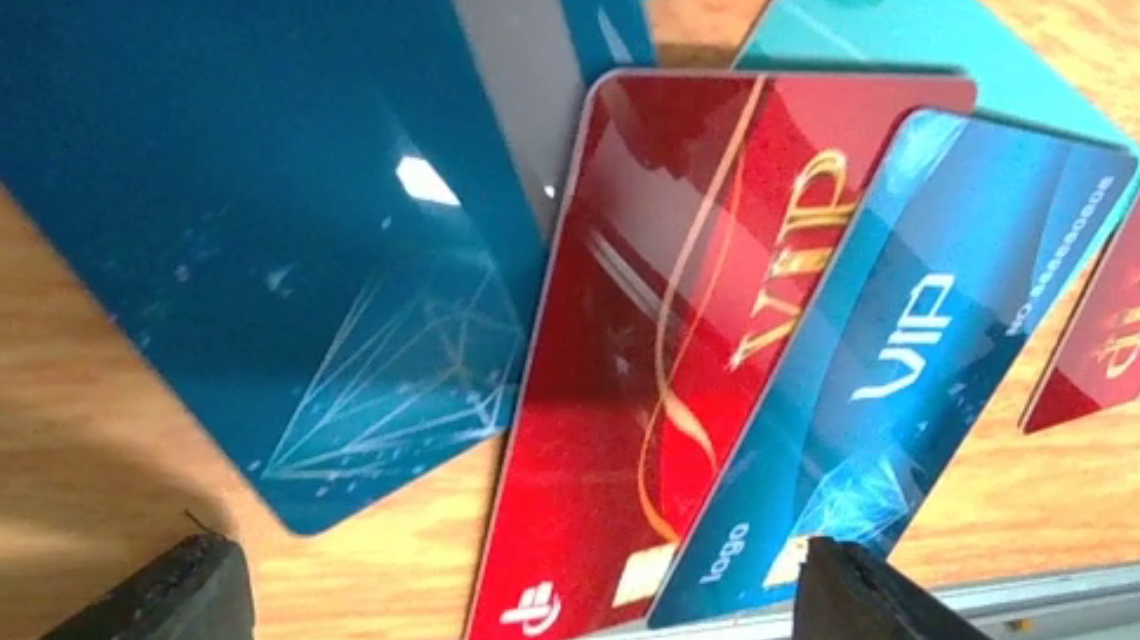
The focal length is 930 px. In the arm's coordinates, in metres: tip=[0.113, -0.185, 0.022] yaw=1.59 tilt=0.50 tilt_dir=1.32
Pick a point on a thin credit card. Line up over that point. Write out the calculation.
Thin credit card: at (981, 212)
Spot straight below the gripper: (457, 484)
Error right in the image ≈ 0.076 m
Error up in the image ≈ 0.018 m
Image right, in the arm's axes = (cos(yaw), sin(yaw)) = (cos(1.59), sin(1.59)) = (-0.019, 1.000)
Image up, in the arm's axes = (-sin(yaw), cos(yaw)) = (-1.000, -0.019)
Move = error right × image right + error up × image up = 0.076 × (-0.019, 1.000) + 0.018 × (-1.000, -0.019) = (-0.019, 0.076) m
Target = tip + move = (0.113, -0.185) + (-0.019, 0.076) = (0.094, -0.109) m
Length of the move = √((-0.019)² + 0.076²) = 0.078 m
Lined up before moving (within 0.02 m)? 0.078 ≥ 0.02, so no
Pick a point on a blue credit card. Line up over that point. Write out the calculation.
Blue credit card: at (269, 22)
Spot straight below the gripper: (457, 484)
Error right in the image ≈ -0.014 m
Error up in the image ≈ 0.057 m
Image right, in the arm's axes = (cos(yaw), sin(yaw)) = (cos(1.59), sin(1.59)) = (-0.019, 1.000)
Image up, in the arm's axes = (-sin(yaw), cos(yaw)) = (-1.000, -0.019)
Move = error right × image right + error up × image up = -0.014 × (-0.019, 1.000) + 0.057 × (-1.000, -0.019) = (-0.057, -0.015) m
Target = tip + move = (0.113, -0.185) + (-0.057, -0.015) = (0.056, -0.200) m
Length of the move = √((-0.057)² + (-0.015)²) = 0.059 m
Lined up before moving (within 0.02 m)? 0.059 ≥ 0.02, so no
